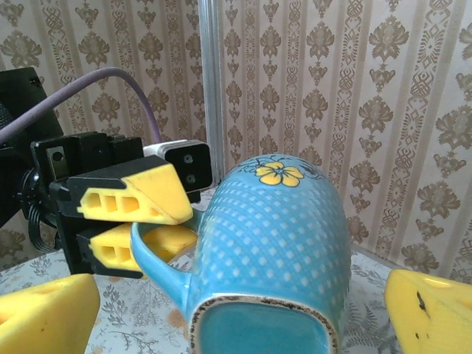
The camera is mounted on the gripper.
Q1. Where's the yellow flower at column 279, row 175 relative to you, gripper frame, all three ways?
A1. 1.9 cm to the right; 1.5 cm up; 5.4 cm forward

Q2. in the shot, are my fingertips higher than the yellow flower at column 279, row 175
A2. no

